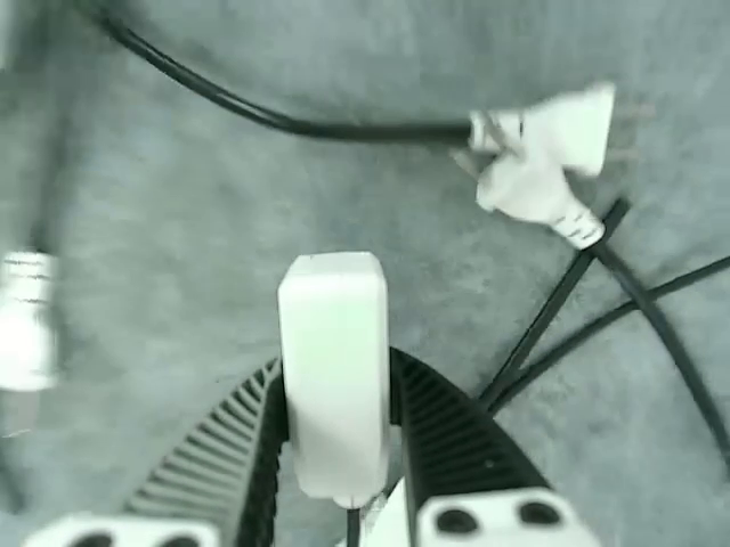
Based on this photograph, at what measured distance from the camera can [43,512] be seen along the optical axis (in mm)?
186

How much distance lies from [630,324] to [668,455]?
57mm

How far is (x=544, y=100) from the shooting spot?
13.8 cm

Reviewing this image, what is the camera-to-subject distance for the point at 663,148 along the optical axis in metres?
0.144

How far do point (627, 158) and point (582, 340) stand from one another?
0.184 feet

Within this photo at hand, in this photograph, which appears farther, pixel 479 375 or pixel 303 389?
pixel 479 375

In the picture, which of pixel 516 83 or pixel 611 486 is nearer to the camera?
pixel 516 83

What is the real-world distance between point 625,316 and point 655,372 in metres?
0.024

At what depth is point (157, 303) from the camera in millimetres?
159

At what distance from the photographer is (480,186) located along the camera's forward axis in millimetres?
146

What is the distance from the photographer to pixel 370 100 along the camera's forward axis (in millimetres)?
137

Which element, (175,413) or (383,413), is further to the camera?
(175,413)

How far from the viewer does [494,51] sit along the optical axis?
13.4 centimetres

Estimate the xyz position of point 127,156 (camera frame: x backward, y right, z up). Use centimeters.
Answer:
(-14.2, -6.2, 3.1)

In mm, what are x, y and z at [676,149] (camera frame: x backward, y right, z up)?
(-144, 89, 33)

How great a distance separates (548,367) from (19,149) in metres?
0.168

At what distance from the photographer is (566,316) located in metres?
0.161
